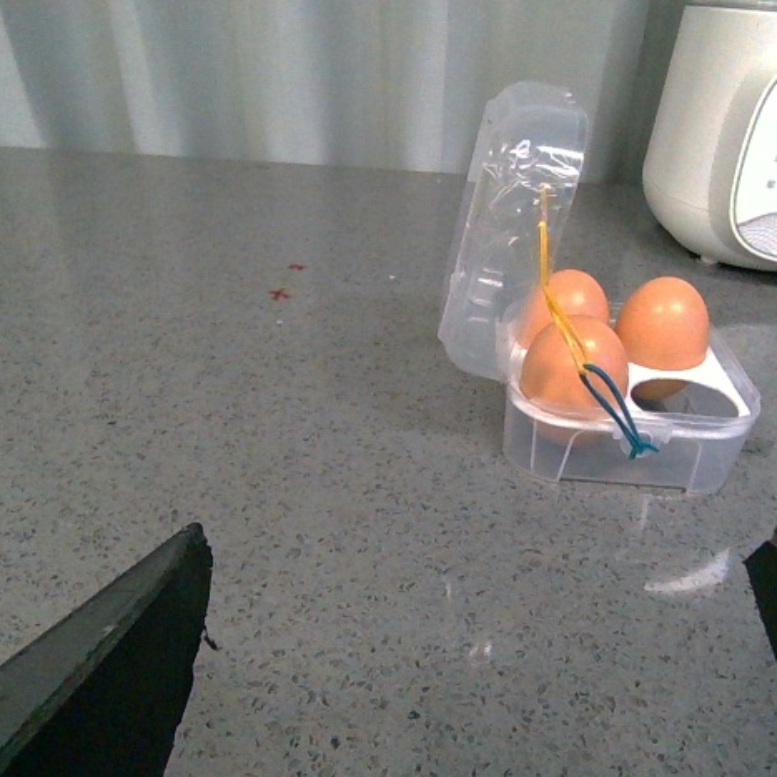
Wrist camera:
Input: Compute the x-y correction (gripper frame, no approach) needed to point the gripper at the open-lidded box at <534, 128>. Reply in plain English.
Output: 1.2 inches right and 1.5 inches up should do it.
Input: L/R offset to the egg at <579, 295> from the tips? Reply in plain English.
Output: For the egg at <579, 295>: 2.4 inches right.
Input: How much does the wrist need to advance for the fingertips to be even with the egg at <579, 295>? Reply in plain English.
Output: It's 7.8 inches.
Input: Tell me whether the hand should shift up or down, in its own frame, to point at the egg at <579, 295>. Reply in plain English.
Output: To aim directly at the egg at <579, 295>, the end effector must shift, in its own frame, down.
